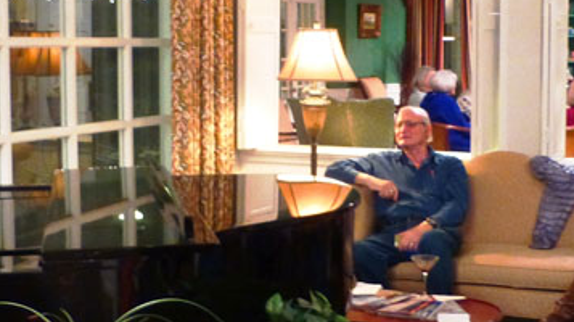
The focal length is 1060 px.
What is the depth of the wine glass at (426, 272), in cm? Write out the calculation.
Endpoints: (426, 255), (426, 294)
Actual size: about 16.3 cm
Apparent size = 294 - 255 = 39 px
Distance from the camera = focal length * actual size / apparent size = 1060 * 16.3 / 39 = 443.0 cm
